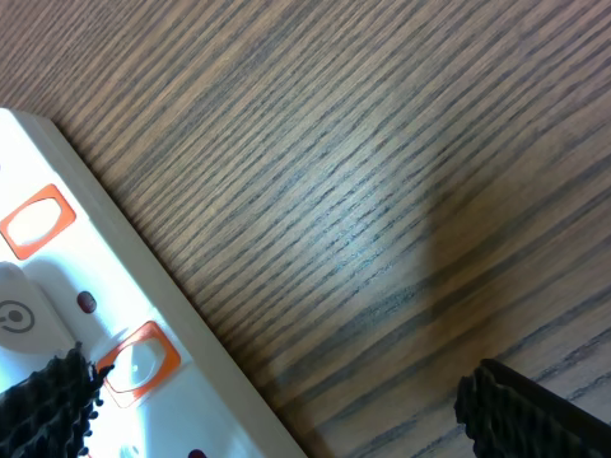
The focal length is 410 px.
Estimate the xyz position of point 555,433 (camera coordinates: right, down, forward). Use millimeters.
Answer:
(41, 33, 68)

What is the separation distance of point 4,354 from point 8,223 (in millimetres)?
53

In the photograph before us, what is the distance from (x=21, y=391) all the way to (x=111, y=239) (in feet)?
0.20

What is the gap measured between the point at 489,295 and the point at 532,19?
0.07m

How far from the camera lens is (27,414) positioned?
2.63 inches

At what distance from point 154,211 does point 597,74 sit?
13.6cm

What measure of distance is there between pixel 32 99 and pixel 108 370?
11.0 centimetres

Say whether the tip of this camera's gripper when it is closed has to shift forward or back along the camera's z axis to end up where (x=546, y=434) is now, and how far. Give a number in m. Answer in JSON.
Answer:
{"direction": "back", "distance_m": 0.024}

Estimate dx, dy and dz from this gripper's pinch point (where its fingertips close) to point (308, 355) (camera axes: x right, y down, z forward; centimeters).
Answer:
(0.5, 0.5, 3.4)

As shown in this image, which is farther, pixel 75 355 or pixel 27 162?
pixel 27 162

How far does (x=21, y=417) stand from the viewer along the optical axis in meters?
0.07

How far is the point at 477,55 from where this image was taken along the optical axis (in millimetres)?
113

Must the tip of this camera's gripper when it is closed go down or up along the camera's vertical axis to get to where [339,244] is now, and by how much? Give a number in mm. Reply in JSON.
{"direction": "up", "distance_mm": 30}

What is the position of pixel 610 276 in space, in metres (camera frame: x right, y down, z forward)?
(0.078, 0.012, 0.107)

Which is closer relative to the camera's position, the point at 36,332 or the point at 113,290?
the point at 36,332

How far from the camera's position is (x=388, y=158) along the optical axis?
120 mm

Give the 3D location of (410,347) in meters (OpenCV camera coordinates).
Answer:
(0.030, 0.034, 0.121)

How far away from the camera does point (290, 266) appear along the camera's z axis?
12.9 cm

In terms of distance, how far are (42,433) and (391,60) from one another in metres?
0.12

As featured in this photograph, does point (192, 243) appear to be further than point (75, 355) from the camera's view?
Yes

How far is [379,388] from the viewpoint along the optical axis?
12.3cm

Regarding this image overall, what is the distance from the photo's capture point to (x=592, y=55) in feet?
0.35

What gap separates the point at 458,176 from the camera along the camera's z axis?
4.56 inches

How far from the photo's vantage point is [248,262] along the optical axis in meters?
0.13

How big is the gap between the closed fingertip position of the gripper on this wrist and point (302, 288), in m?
0.04
